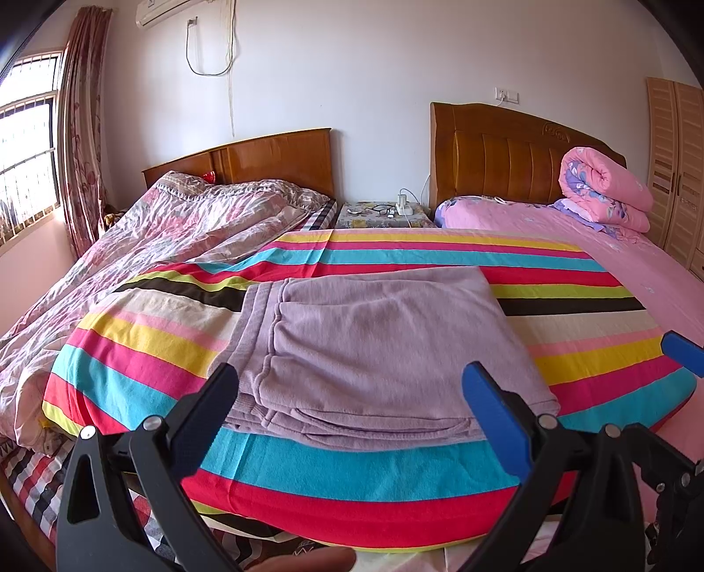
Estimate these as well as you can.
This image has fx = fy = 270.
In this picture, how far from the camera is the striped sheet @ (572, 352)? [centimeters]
27 cm
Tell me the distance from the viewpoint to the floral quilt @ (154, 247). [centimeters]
111 cm
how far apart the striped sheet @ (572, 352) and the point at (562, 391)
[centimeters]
8 cm
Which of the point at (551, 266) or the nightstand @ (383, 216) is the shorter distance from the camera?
the point at (551, 266)
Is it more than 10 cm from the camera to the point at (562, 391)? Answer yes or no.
yes
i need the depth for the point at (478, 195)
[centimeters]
142 cm
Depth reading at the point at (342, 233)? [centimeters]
64 cm
